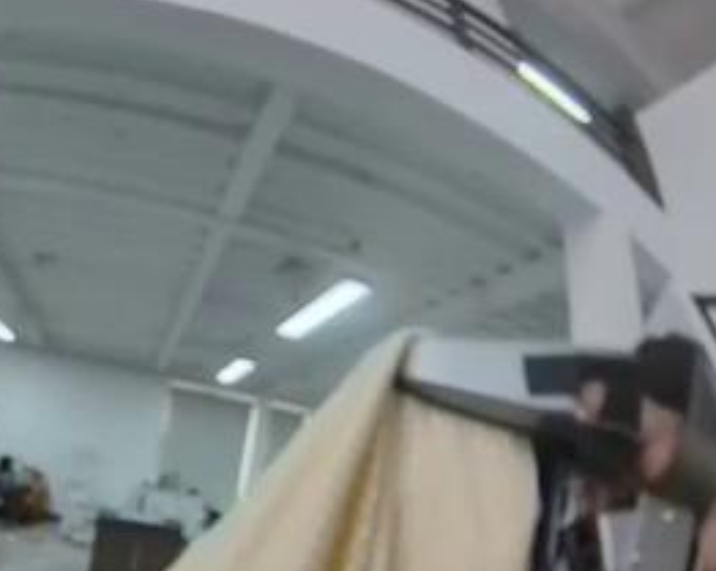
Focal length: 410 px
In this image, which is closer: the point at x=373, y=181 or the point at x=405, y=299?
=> The point at x=373, y=181
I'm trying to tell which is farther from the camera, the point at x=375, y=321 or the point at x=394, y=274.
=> The point at x=375, y=321
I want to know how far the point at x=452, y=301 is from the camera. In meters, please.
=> About 3.3m
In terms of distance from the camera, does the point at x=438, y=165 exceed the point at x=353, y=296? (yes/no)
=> No
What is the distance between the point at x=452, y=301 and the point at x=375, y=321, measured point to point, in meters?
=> About 1.0m
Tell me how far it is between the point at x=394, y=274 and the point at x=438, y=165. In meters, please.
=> About 0.8m
